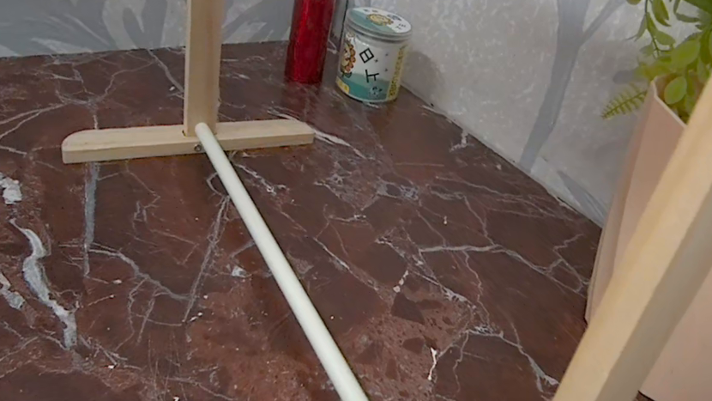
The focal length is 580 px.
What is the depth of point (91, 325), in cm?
35.7
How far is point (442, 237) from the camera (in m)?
0.520
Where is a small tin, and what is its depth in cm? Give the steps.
Position in the image: (376, 33)
Edges: (340, 49), (403, 62)
Span in the image = sqrt((403 - 340)^2 + (62 - 49)^2) = 64 px
Real span ≈ 7.7 cm
Distance = focal length * real span / span in the image = 580 * 7.7 / 64 = 69.8 cm
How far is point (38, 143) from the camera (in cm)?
48.9
